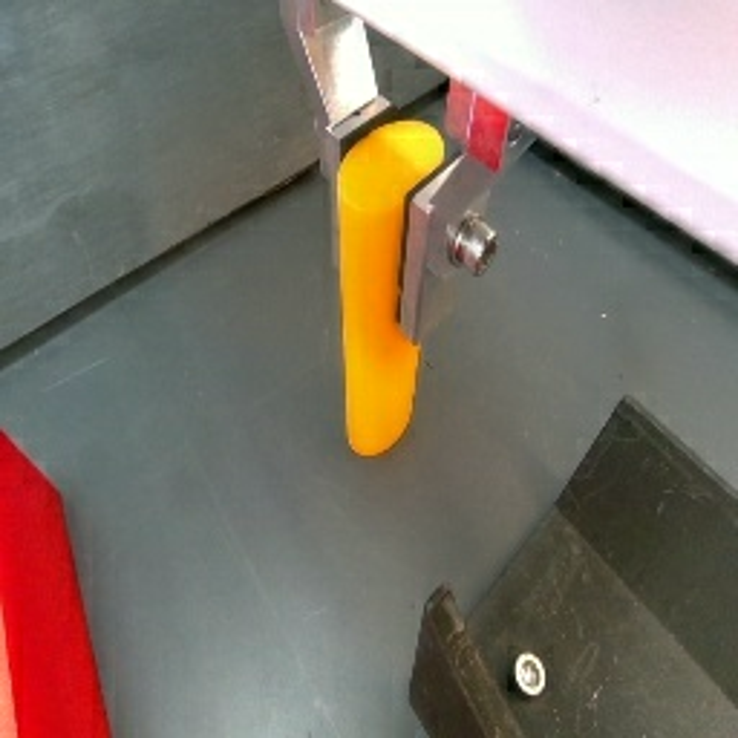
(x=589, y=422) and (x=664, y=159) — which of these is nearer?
(x=664, y=159)

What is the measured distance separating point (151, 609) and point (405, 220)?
0.140 meters

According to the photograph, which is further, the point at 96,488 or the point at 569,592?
the point at 96,488

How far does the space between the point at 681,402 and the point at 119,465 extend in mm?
252

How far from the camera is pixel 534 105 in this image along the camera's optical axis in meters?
0.070

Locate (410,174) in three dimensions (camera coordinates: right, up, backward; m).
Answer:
(0.015, 0.043, -0.130)

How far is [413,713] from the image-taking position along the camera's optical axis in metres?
0.148

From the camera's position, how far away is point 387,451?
0.642ft

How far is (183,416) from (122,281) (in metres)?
0.081

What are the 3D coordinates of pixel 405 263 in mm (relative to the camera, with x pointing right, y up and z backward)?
(14, 25, -137)

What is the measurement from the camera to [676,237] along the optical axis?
0.253 meters

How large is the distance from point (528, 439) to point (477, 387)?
0.095 ft

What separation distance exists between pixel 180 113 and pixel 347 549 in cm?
20.2

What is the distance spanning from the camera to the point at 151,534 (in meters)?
0.182

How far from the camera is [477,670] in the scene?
92 mm

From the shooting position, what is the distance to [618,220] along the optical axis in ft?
0.859

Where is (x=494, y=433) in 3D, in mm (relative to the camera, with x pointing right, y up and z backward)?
(59, -20, -198)

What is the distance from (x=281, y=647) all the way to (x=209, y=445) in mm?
75

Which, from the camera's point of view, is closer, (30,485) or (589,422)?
(30,485)

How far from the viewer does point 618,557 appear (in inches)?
6.29

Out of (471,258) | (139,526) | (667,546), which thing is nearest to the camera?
(471,258)

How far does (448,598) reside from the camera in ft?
0.307

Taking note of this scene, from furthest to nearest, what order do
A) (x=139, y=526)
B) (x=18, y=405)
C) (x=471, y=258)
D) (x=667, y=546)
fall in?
1. (x=18, y=405)
2. (x=139, y=526)
3. (x=667, y=546)
4. (x=471, y=258)
